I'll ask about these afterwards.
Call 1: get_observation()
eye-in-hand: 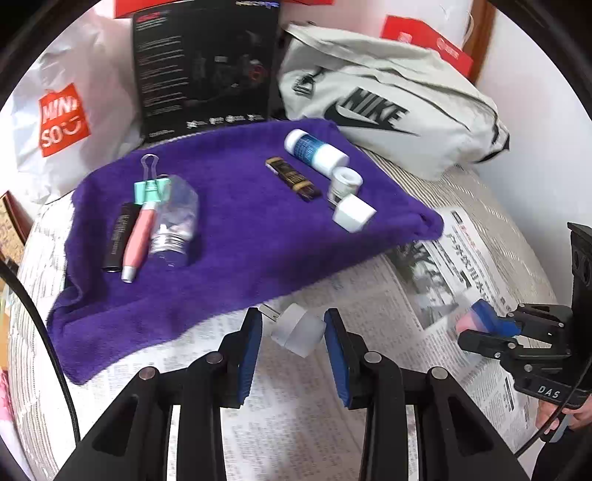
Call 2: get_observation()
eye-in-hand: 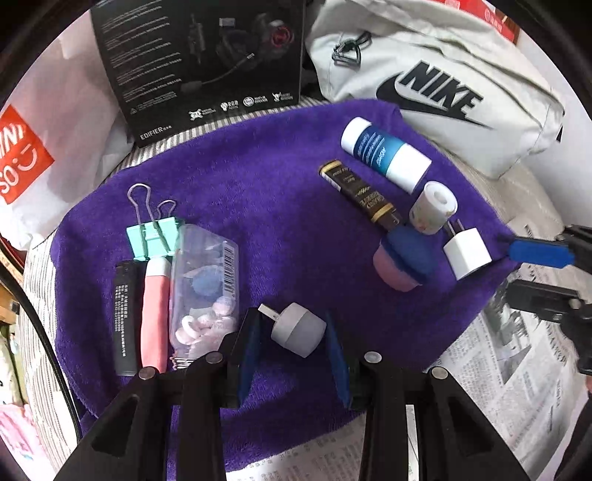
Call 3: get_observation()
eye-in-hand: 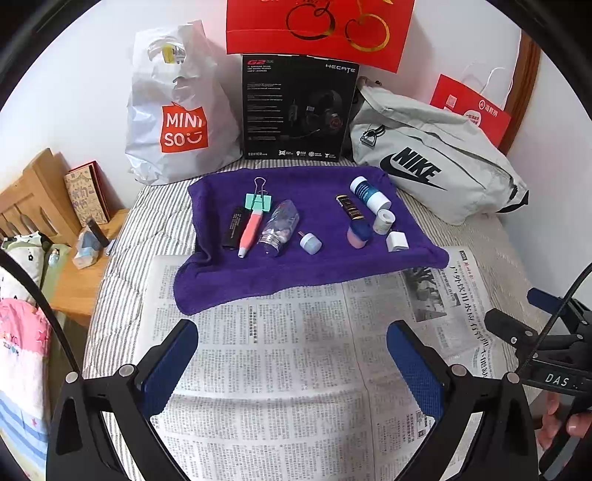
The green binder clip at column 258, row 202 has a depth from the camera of 14 inches.
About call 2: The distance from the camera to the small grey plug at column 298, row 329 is 4 inches.
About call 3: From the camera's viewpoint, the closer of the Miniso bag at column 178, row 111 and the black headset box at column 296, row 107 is the Miniso bag.
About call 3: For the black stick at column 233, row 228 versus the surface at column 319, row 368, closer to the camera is the surface at column 319, row 368.
